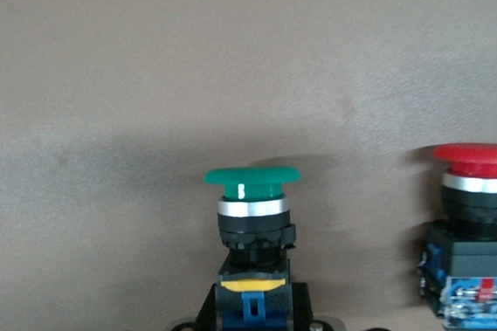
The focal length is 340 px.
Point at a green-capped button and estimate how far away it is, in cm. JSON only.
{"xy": [247, 183], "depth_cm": 12.7}
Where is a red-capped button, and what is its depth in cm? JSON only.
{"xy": [472, 160], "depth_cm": 13.3}
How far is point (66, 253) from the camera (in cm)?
16.9
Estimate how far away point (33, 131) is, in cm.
16.2
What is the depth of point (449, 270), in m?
0.138
